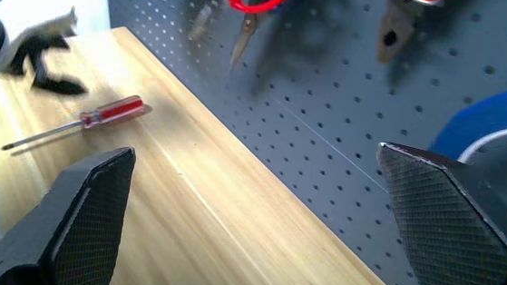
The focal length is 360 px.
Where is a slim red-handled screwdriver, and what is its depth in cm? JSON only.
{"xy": [131, 104], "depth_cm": 49.7}
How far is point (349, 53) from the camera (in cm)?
30.1
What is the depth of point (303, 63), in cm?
35.3
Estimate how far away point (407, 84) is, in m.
0.27
